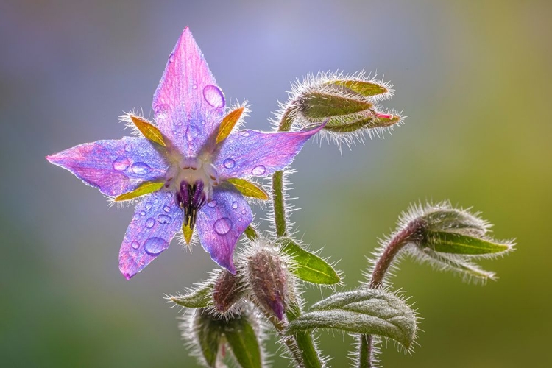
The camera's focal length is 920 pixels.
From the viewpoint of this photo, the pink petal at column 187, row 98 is 8.4 centimeters away.
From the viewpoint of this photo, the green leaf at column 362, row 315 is 8.4 centimeters away.
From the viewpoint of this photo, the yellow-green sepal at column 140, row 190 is 8.9 centimeters away.
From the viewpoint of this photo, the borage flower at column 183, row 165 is 8.8 centimeters away.
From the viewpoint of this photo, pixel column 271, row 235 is 9.2 centimeters away.
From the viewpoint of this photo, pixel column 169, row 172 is 8.8 centimeters away.
